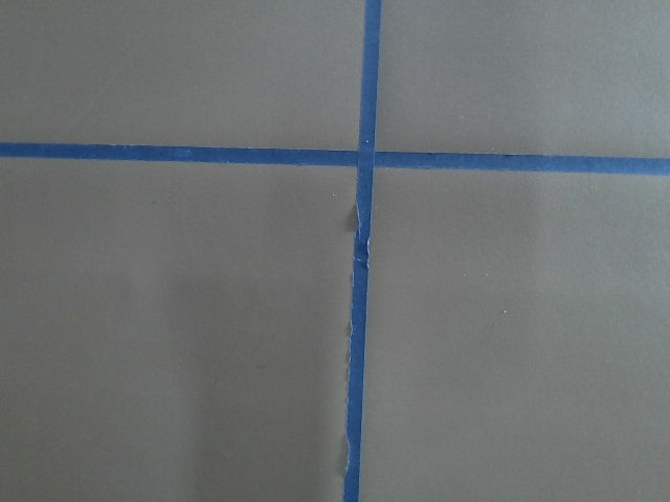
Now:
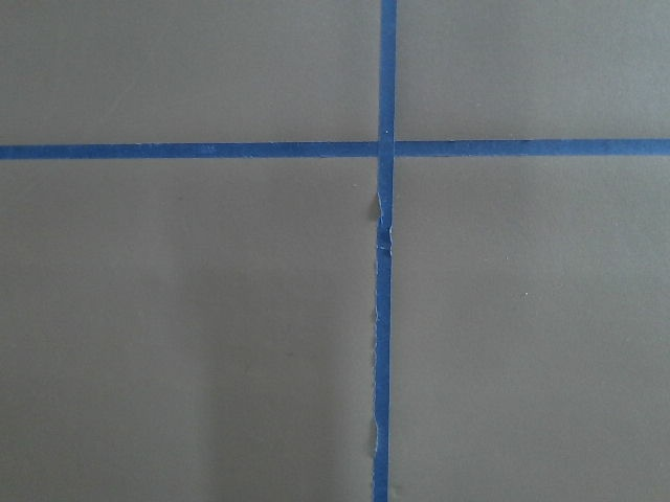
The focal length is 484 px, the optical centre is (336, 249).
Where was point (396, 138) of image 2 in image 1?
[376, 148]
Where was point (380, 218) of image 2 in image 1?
[358, 229]
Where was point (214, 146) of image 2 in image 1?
[190, 150]
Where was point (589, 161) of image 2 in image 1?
[572, 178]
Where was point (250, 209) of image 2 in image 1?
[225, 216]
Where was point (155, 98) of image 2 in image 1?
[132, 99]
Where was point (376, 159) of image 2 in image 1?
[355, 169]
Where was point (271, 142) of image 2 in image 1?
[249, 148]
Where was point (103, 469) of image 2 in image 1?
[63, 480]
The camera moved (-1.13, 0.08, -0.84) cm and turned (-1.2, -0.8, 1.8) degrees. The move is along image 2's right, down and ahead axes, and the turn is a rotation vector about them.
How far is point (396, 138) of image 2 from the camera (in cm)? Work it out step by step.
In image 1: (376, 148)
Lens distortion: small
Without the rotation = (376, 148) rotated by (1.2, 0.8, -1.8) degrees = (380, 136)
Disparity in x = 380 - 396 = -16 px
Pixels from centre = 380 - 336 = 44 px
Depth = (focal length × move right - pixels from centre × move ahead) / disparity = (484 × (-1.13) - 44 × (-0.84)) / (-16) = (-546.92 - (-36.96)) / (-16) = -509.96 / (-16) = 31.9 cm
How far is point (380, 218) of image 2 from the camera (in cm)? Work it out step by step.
In image 1: (358, 229)
Lens distortion: small
Without the rotation = (358, 229) rotated by (1.2, 0.8, -1.8) degrees = (364, 218)
Disparity in x = 364 - 380 = -16 px
Pixels from centre = 364 - 336 = 28 px
Depth = (focal length × move right - pixels from centre × move ahead) / disparity = (484 × (-1.13) - 28 × (-0.84)) / (-16) = (-546.92 - (-23.52)) / (-16) = -523.4 / (-16) = 32.7 cm
